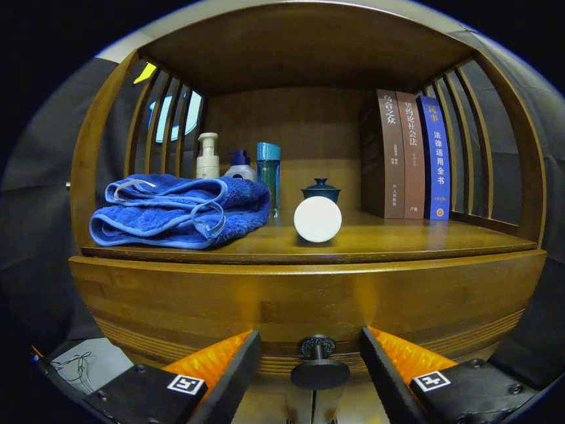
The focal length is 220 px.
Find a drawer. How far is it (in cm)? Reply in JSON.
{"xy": [199, 308], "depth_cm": 12.2}
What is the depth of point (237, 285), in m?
0.120
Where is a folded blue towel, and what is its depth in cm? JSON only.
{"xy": [179, 212], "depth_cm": 15.0}
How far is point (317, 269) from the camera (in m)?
0.125
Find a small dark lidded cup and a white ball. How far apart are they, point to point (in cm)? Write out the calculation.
Small dark lidded cup: at (321, 190), depth ≈ 35.6 cm
White ball: at (317, 219), depth ≈ 15.8 cm
Difference across the image ≈ 8.6 cm
Depth difference = 35.6 - 15.8 = 19.8 cm
Distance = √(difference across the image² + depth difference²) = √(8.6² + 19.8²) = 21.6 cm
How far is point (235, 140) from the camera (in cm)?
42.5
